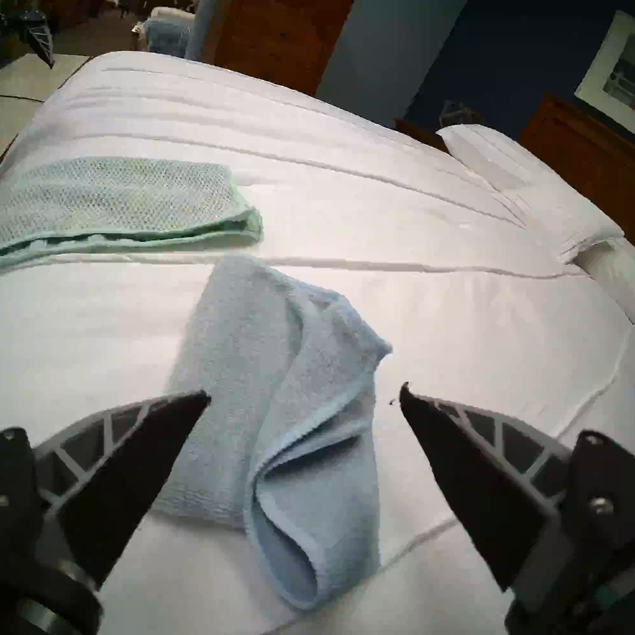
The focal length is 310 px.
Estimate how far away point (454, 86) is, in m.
2.049
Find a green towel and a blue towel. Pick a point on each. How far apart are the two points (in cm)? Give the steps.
Green towel: pixel (95, 200), depth ~ 23.2 cm
Blue towel: pixel (283, 398), depth ~ 14.6 cm
Gap across the image ~ 20.5 cm
Depth gap = 23.2 - 14.6 = 8.6 cm
Straight-line distance = sqrt(gap across the image**2 + depth gap**2) = sqrt(20.5**2 + 8.6**2) = 22.2 cm
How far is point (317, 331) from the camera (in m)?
0.174
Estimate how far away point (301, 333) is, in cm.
17.9
